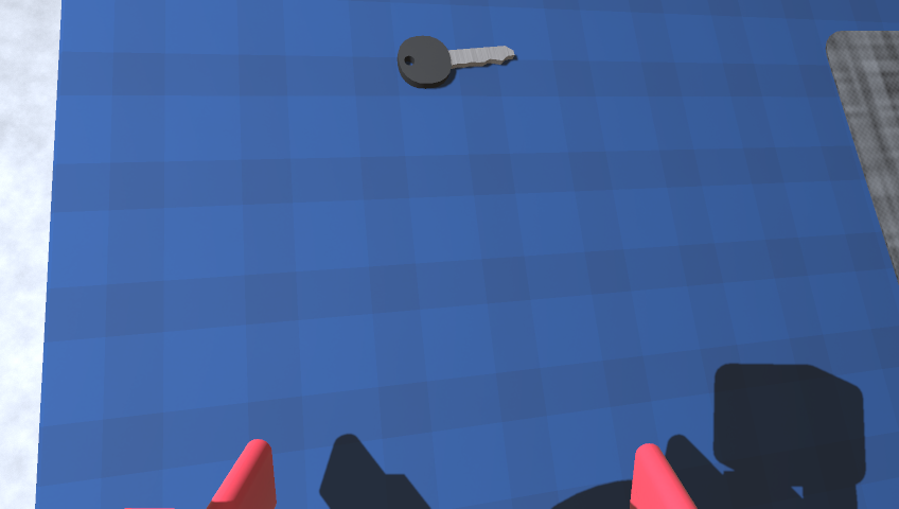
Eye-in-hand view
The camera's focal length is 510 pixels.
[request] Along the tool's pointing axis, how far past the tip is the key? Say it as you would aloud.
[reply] nine centimetres
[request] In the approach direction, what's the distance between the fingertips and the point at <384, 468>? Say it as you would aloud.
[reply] three centimetres
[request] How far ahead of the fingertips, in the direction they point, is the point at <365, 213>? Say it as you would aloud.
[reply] six centimetres
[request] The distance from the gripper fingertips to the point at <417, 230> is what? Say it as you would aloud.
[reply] eight centimetres
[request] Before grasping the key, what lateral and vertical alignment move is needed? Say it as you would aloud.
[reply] left zero centimetres, up eleven centimetres
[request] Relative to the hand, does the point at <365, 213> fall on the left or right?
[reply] left
